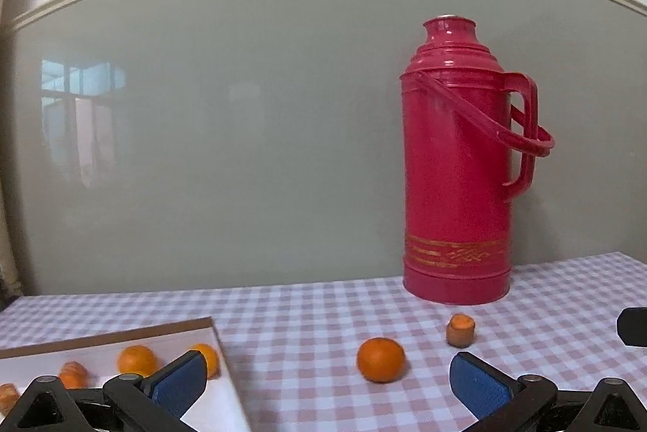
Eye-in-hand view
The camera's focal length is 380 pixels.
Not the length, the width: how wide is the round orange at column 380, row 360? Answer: 4.4 cm
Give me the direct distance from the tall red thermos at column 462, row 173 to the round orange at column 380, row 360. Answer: 24.1 cm
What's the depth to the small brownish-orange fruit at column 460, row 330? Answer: 34.6 cm
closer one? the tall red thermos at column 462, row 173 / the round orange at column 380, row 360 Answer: the round orange
